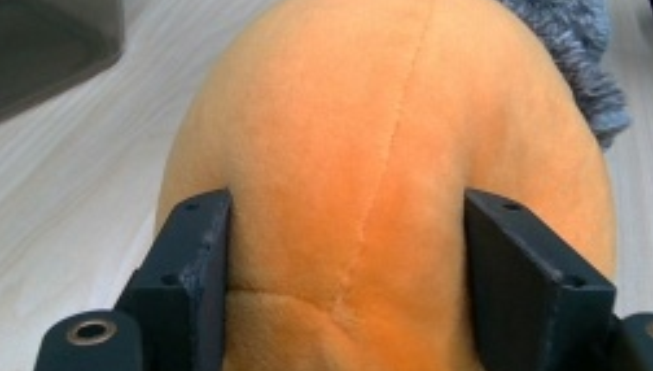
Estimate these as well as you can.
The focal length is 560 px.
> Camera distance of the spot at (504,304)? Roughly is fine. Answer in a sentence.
Measured from the camera, the spot at (504,304) is 8 cm away.
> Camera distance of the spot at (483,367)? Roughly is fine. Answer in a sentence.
Measured from the camera, the spot at (483,367) is 9 cm away.
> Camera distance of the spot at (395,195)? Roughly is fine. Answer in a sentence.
Measured from the camera, the spot at (395,195) is 8 cm away.
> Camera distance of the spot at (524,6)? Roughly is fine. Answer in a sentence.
Measured from the camera, the spot at (524,6) is 18 cm away.
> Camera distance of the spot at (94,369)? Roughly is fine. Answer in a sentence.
Measured from the camera, the spot at (94,369) is 6 cm away.
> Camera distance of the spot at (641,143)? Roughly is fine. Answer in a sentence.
Measured from the camera, the spot at (641,143) is 28 cm away.
